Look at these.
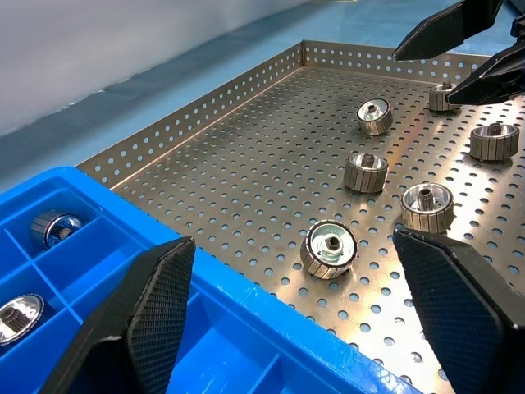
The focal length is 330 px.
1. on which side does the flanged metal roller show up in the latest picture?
right
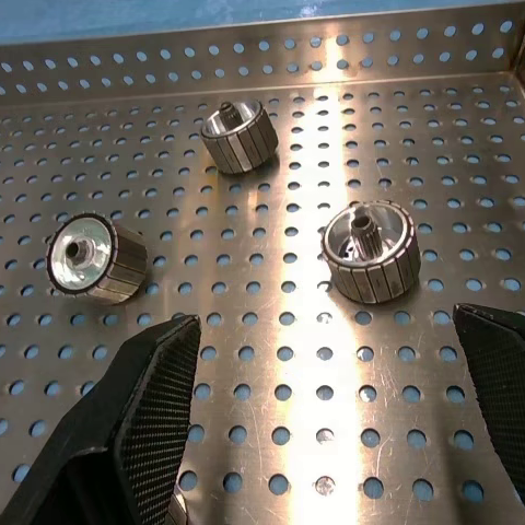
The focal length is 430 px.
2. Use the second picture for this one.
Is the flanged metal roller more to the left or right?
left
